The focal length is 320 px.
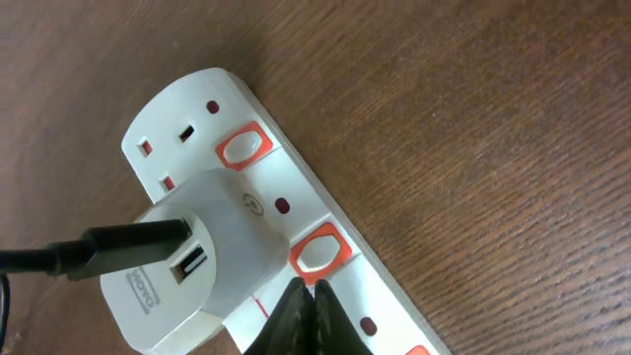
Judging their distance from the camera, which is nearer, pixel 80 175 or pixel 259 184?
pixel 259 184

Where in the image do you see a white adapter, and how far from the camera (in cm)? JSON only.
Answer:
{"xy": [198, 260], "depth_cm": 10.3}

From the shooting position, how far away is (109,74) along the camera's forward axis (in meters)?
0.202

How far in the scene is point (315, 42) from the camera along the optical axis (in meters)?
0.156

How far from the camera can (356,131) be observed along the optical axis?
14.6 cm

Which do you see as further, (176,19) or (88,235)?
(176,19)

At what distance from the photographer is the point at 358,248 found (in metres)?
0.125

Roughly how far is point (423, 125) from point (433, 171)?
2.0 cm

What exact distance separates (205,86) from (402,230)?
0.109m

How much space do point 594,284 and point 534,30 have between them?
97 mm

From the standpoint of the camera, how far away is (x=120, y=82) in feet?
0.653

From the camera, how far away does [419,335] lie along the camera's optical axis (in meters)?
0.114

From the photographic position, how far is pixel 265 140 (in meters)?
0.137

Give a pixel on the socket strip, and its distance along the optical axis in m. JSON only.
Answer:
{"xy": [178, 122], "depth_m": 0.148}

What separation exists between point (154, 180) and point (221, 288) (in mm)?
75

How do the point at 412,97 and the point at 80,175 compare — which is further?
the point at 80,175

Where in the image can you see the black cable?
(109, 249)

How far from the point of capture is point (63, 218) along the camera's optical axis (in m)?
0.209

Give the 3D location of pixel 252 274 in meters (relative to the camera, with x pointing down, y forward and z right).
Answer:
(0.032, 0.103, -0.019)

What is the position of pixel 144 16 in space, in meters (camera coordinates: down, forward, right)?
(-0.099, 0.195, -0.104)

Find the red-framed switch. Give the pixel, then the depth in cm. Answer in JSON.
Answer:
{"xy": [317, 252], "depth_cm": 12.5}
